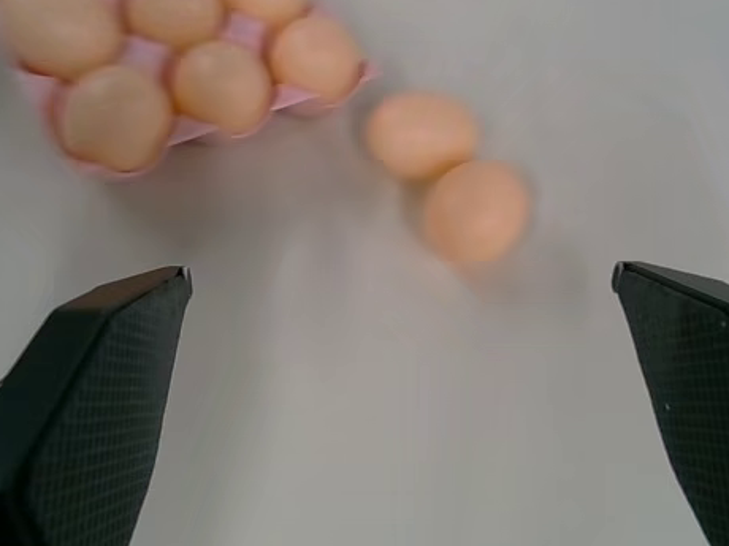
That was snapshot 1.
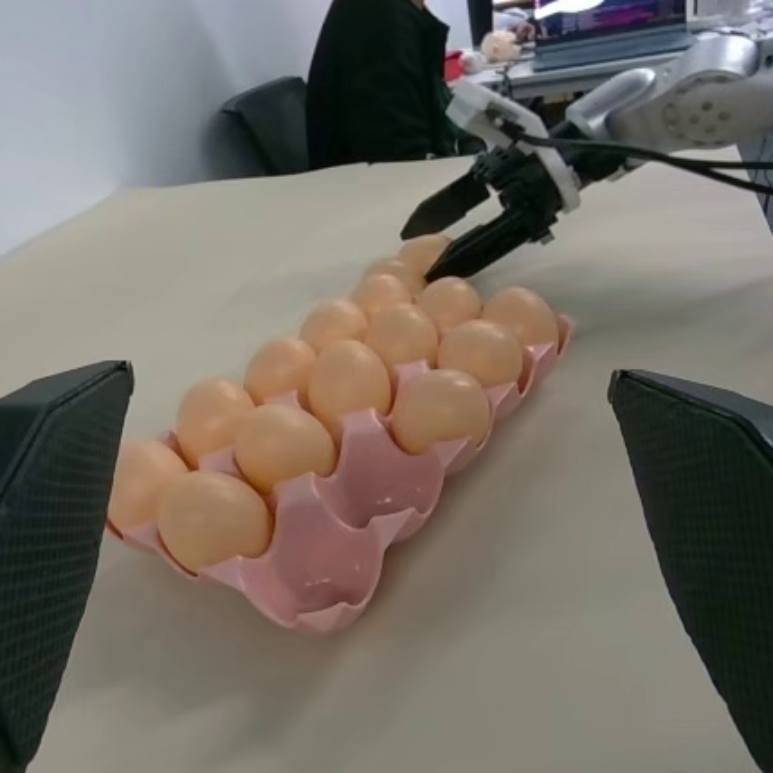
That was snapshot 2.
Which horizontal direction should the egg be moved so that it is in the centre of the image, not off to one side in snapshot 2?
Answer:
right
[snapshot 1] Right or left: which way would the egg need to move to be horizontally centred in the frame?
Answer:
right
